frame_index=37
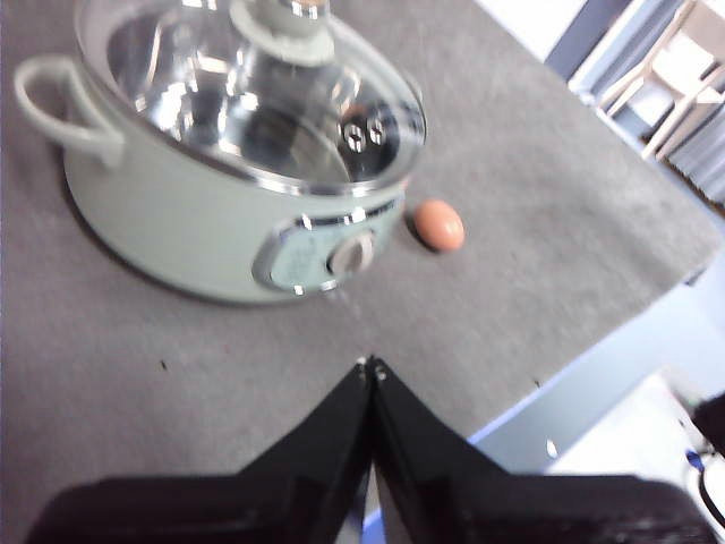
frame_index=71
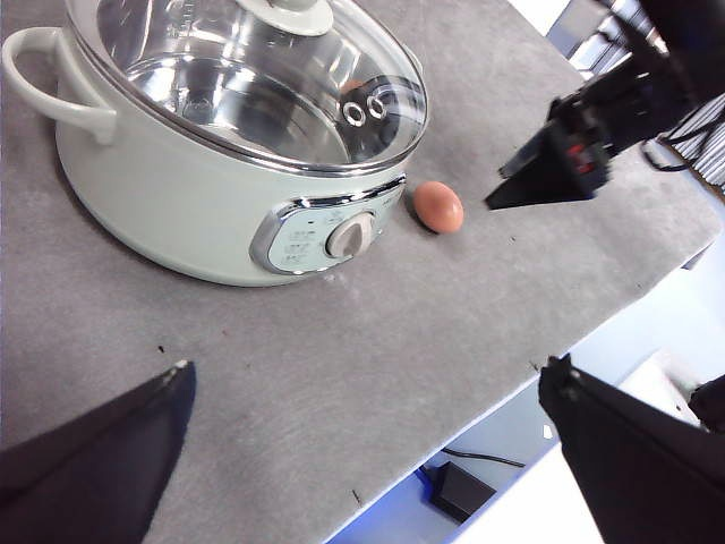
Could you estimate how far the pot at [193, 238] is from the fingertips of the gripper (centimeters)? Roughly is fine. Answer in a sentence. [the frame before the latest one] The gap between the jaw tips and the pot at [193, 238] is about 21 cm.
